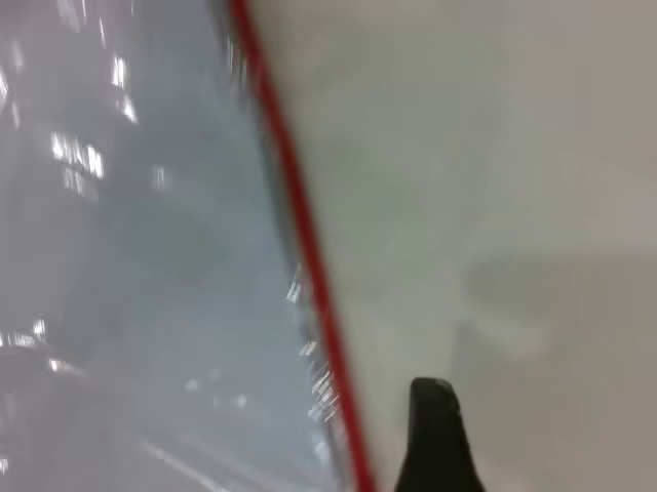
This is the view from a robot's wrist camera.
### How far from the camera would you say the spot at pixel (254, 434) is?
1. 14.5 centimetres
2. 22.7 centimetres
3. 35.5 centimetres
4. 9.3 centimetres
3. 35.5 centimetres

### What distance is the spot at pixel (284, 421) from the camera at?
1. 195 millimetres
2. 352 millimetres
2. 352 millimetres

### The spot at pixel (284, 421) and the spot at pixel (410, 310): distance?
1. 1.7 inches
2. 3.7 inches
2. 3.7 inches

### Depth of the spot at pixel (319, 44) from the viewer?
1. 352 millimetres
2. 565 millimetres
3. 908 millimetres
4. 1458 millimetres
1. 352 millimetres

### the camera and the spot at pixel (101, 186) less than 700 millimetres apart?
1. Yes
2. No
1. Yes

